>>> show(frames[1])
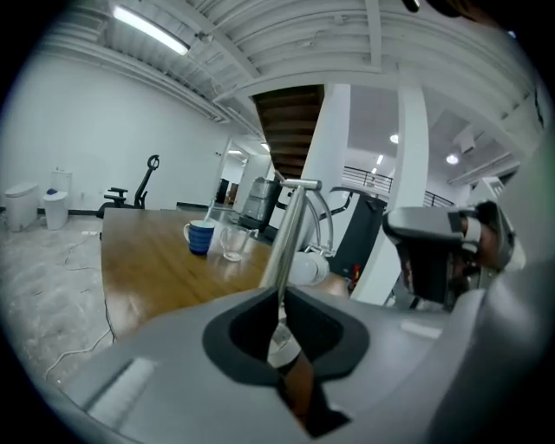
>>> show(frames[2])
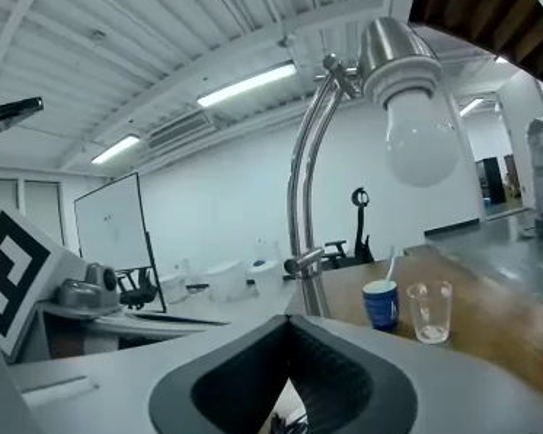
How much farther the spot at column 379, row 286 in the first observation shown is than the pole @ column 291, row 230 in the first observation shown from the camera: 64 cm.
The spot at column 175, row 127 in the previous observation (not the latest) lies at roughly 171 cm from the camera.
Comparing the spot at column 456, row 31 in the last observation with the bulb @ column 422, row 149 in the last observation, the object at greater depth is the spot at column 456, row 31 in the last observation.
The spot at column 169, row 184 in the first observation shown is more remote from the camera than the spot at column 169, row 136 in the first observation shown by 36 cm.
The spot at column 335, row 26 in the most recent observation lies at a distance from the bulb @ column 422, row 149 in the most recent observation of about 242 cm.
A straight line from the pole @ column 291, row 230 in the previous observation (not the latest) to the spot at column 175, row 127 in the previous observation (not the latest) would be 304 cm long.
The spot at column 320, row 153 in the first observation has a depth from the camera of 124 cm.
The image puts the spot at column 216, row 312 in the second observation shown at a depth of 277 cm.
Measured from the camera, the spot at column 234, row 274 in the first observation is 32 cm away.
